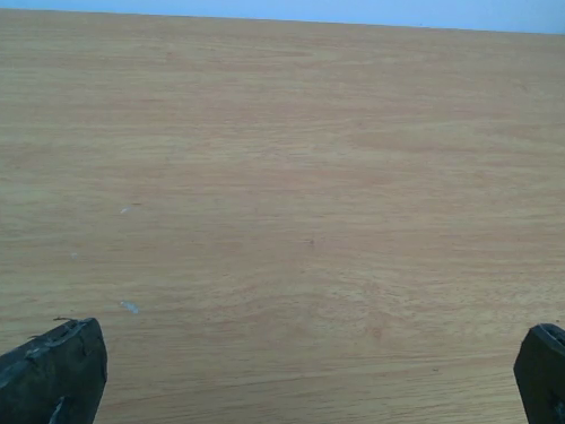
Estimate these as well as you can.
Between the spot at (496, 8) and the spot at (258, 172), the object deeper in the scene is the spot at (496, 8).
Checking the spot at (225, 388) against the spot at (217, 49), the farther from the camera turns out to be the spot at (217, 49).
In this image, the depth of the spot at (100, 392) is roughly 9.7 cm.
Relative to the camera, the spot at (346, 262) sits at a depth of 22.7 cm.
The distance from the camera to the spot at (88, 192) comes out to 24.9 cm.
Taking depth into account, the spot at (496, 8) and the spot at (346, 262) are 35.4 cm apart.
